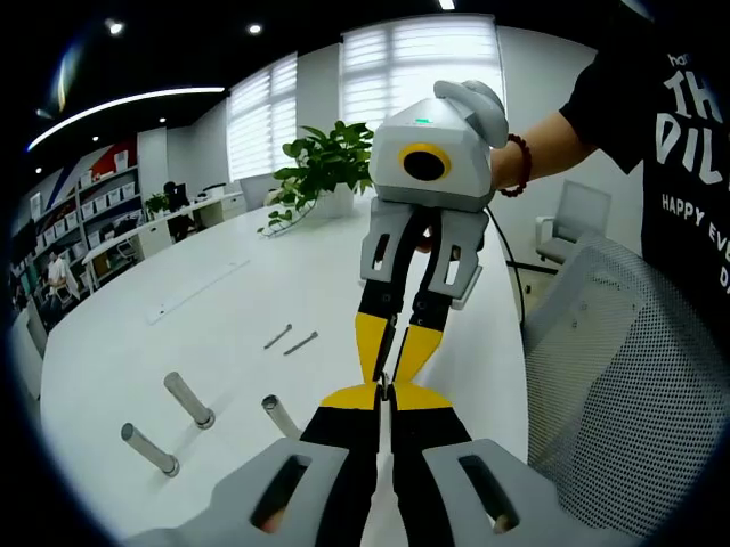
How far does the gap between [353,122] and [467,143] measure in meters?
2.781

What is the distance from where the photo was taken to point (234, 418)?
175mm

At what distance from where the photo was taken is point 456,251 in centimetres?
15.0

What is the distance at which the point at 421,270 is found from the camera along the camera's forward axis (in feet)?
1.485

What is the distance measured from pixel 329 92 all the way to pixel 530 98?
220.9 cm

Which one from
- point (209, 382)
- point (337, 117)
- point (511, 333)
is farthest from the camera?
point (337, 117)

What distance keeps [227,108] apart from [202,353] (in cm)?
484.6

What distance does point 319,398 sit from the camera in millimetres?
210

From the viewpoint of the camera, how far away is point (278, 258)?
529 mm

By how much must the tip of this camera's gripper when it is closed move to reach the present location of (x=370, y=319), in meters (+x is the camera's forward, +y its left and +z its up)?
(0.030, 0.009, 0.033)

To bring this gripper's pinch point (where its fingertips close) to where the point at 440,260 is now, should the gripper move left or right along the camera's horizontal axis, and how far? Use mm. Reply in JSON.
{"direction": "right", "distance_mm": 35}

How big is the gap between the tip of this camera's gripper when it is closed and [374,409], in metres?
0.032

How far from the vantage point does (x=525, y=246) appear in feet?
6.861

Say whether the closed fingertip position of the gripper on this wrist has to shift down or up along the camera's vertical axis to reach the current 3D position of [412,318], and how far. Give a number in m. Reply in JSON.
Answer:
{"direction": "up", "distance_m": 0.034}

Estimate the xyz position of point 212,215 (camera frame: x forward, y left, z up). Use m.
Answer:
(2.769, 2.377, 0.875)

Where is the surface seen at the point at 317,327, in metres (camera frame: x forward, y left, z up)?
(0.310, 0.082, -0.067)

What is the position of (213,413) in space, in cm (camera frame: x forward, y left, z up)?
(17.5, 17.0, -14.0)

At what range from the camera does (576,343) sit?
0.627 feet

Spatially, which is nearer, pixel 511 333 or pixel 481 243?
pixel 481 243

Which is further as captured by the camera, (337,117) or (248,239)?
(337,117)

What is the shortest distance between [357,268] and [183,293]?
0.389m

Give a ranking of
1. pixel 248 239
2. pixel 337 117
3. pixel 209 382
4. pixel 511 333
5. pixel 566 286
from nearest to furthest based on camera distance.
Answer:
pixel 209 382 < pixel 566 286 < pixel 511 333 < pixel 248 239 < pixel 337 117

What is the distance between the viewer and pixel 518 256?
2.166 m

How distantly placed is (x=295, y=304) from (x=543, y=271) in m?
2.490

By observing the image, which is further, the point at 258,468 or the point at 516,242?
the point at 516,242

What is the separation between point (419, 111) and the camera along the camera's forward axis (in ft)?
0.357

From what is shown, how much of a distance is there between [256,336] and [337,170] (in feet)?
2.064
